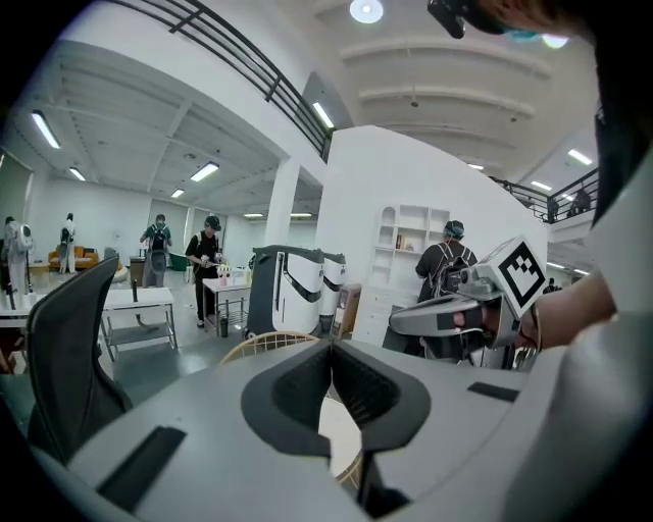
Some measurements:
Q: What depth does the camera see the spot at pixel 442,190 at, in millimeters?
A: ~1851 millimeters.
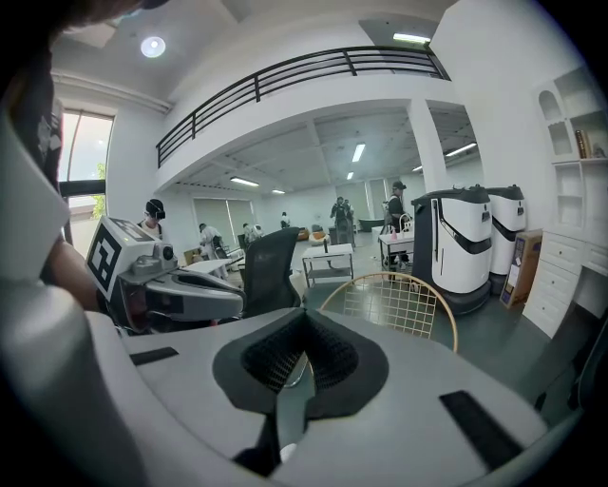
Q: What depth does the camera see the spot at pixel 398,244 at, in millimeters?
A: ~1847 millimeters.
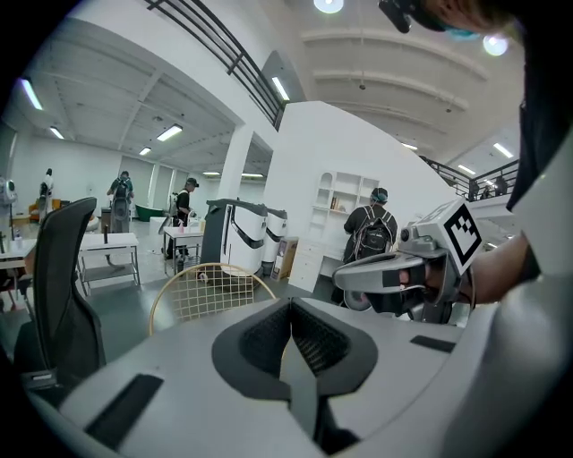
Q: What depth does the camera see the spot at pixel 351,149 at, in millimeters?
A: ~2075 millimeters.
